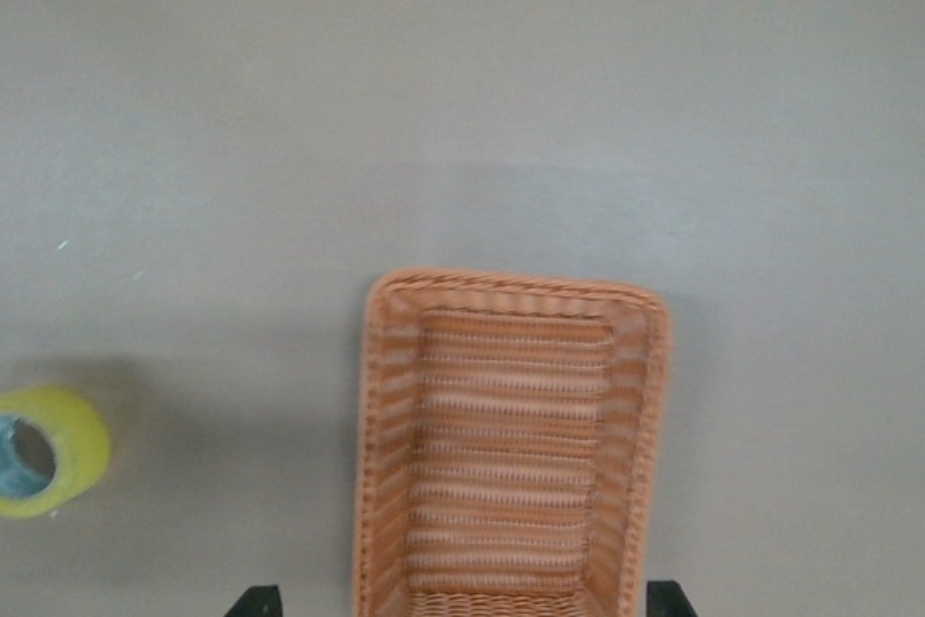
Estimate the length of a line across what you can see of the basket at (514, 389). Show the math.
Real size ≈ 24.2 cm
Edge pixels: (360, 459), (651, 481)
Size in pixels = √((651 − 360)² + (481 − 459)²) = 292 px
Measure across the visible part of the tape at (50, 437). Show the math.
Real size ≈ 10.7 cm
Edge pixels: (51, 386), (51, 509)
Size in pixels = 509 − 386 = 123 px
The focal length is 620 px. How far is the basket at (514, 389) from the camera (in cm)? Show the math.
Distance from the camera = focal length × real size ÷ size in pixels = 620 × 24.2 ÷ 292 = 51.4 cm
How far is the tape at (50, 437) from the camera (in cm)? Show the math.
Distance from the camera = focal length × real size ÷ size in pixels = 620 × 10.7 ÷ 123 = 53.9 cm
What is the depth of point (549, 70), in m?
0.511
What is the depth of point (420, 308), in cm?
53.0
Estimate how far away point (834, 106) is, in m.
0.514
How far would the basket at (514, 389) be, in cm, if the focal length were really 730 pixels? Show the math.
Distance from the camera = focal length × real size ÷ size in pixels = 730 × 24.2 ÷ 292 = 60.5 cm
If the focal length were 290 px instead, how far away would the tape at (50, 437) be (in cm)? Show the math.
Distance from the camera = focal length × real size ÷ size in pixels = 290 × 10.7 ÷ 123 = 25.2 cm
